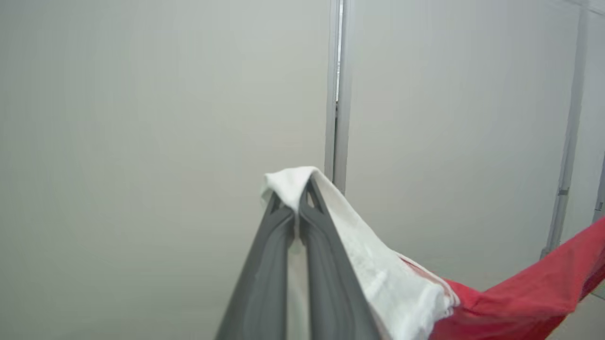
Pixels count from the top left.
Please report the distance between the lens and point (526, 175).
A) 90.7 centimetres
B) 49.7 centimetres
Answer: A
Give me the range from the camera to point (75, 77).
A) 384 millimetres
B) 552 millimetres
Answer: B
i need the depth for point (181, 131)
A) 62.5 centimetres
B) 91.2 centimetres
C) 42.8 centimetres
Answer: A
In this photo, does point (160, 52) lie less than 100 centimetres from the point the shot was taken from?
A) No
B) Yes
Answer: B
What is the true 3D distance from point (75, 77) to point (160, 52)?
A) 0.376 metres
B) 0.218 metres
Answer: B
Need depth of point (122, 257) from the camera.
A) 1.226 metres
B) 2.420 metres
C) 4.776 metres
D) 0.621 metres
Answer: D
